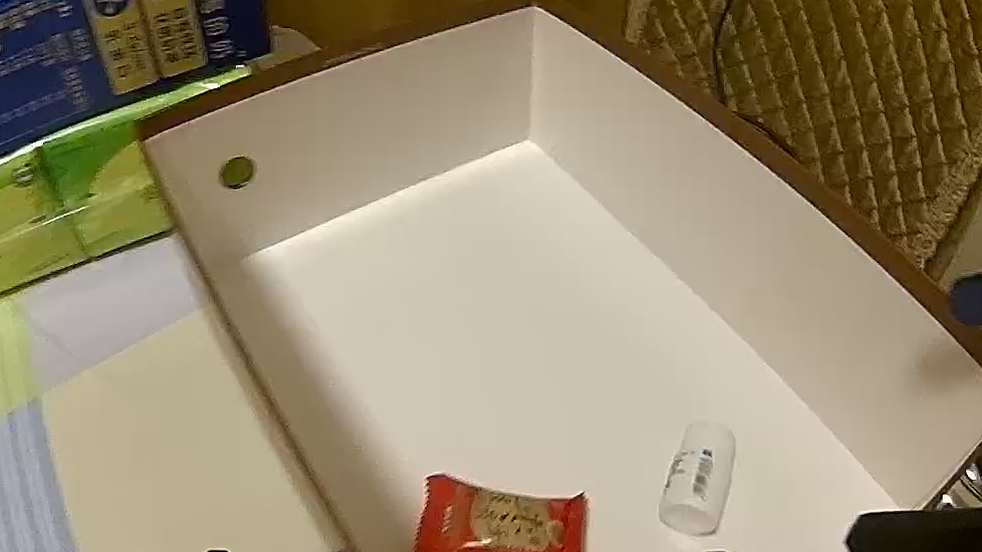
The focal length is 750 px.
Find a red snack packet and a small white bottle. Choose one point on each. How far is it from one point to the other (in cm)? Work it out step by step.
Red snack packet: pixel (499, 535), depth ≈ 30.2 cm
Small white bottle: pixel (695, 475), depth ≈ 32.0 cm
Gap across the image ≈ 9.0 cm
Depth gap = 32.0 - 30.2 = 1.8 cm
Distance = sqrt(gap across the image^2 + depth gap^2) = sqrt(9.0^2 + 1.8^2) = 9.2 cm
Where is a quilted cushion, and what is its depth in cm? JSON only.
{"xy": [844, 32], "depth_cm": 58.4}
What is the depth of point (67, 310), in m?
0.42
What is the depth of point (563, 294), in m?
0.42
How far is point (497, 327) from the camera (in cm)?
40.2
